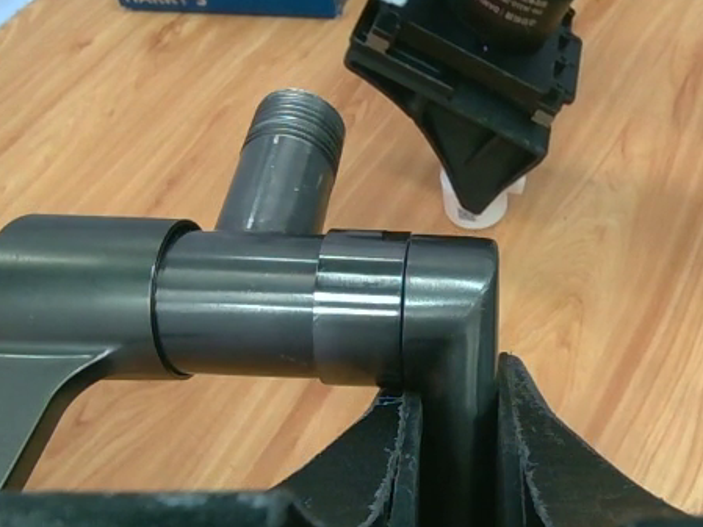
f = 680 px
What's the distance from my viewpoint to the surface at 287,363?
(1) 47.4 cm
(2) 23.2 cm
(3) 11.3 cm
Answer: 3
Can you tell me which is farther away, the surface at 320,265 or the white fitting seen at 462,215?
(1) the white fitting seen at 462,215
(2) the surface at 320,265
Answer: 1
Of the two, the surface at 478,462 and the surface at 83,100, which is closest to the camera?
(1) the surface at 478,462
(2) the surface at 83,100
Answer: 1
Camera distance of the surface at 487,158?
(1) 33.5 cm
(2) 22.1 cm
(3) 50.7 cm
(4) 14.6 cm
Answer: 1
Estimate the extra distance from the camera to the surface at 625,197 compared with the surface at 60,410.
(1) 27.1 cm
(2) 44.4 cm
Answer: 1
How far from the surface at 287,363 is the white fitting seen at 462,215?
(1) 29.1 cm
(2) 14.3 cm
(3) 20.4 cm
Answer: 1
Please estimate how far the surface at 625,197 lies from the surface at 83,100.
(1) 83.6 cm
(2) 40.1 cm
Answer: 2
